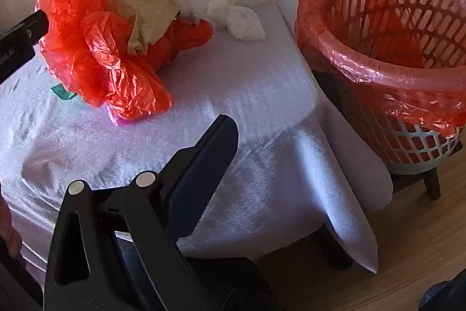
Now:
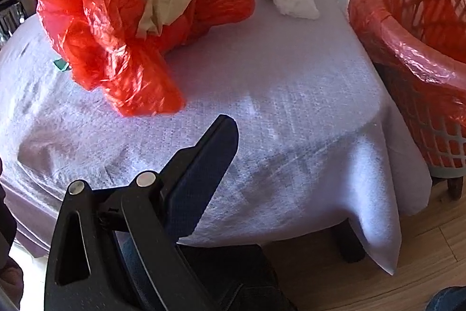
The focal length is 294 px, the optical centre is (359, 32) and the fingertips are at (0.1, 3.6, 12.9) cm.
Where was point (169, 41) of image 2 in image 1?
[156, 59]
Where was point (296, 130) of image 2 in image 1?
[247, 128]
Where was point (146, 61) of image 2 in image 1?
[138, 71]
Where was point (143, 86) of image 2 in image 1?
[138, 91]
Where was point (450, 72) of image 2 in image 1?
[375, 71]
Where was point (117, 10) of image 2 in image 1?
[110, 34]
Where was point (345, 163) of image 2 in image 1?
[295, 157]
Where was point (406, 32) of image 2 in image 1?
[338, 42]
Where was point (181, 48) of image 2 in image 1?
[165, 65]
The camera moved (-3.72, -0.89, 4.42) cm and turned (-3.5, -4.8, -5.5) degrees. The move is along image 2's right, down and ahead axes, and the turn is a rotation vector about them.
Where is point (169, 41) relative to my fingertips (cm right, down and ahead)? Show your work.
Match in image 1: (156, 59)
Lens distortion: too large to triangulate
Depth by eye ≈ 20.1 cm
Right of the camera ≈ -15.4 cm
Down from the camera ≈ 0.8 cm
Offset = (right, down, depth) − fingertips = (-15.4, 0.8, 20.1) − (0.1, 3.6, 12.9) = (-15.5, -2.8, 7.2) cm
If I closed now, would that point be between the fingertips? no
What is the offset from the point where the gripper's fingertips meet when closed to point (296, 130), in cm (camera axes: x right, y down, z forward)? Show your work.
Match in image 1: (247, 128)
Lens distortion: too large to triangulate
Depth by eye ≈ 18.7 cm
Right of the camera ≈ -4.3 cm
Down from the camera ≈ 6.6 cm
Offset = (right, down, depth) − fingertips = (-4.3, 6.6, 18.7) − (0.1, 3.6, 12.9) = (-4.4, 3.0, 5.8) cm
If I closed now, would that point be between the fingertips? no
